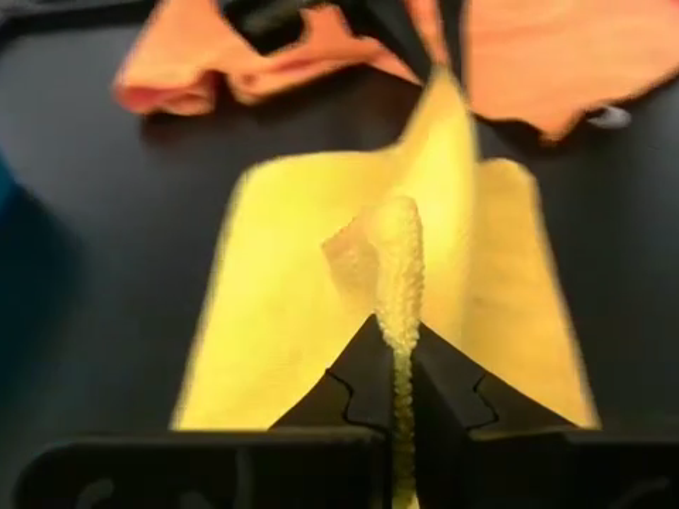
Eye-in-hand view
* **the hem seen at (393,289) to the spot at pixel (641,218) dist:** 0.198 meters
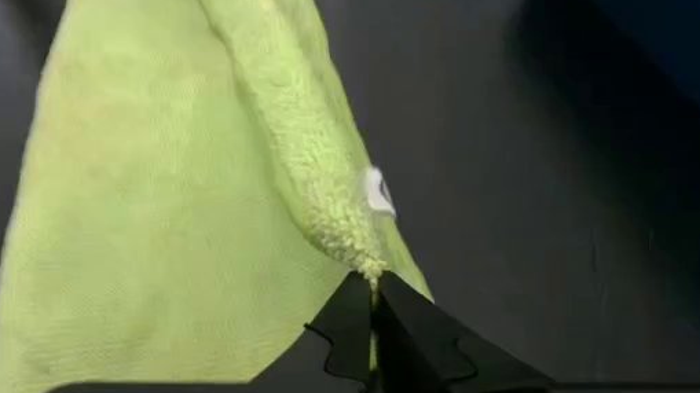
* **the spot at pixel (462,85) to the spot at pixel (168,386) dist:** 0.204 meters
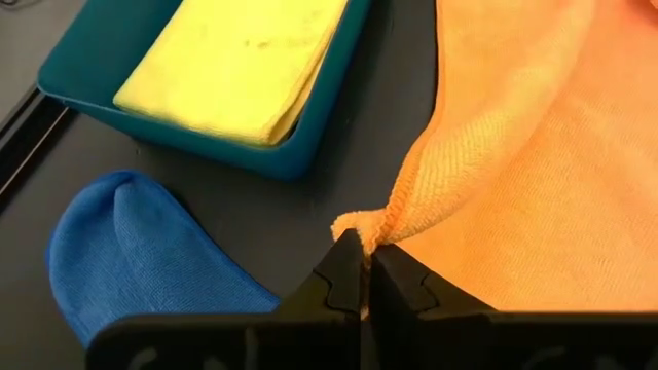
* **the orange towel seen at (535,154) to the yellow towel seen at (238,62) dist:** 0.236 meters
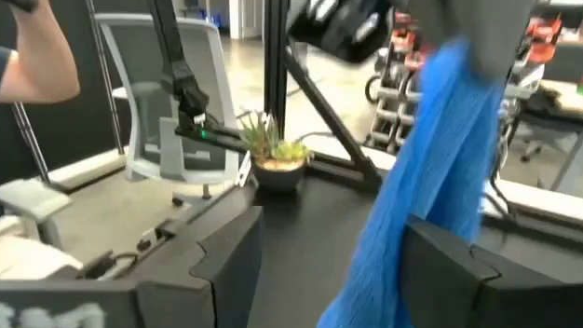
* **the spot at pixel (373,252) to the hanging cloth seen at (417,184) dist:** 0.025 meters
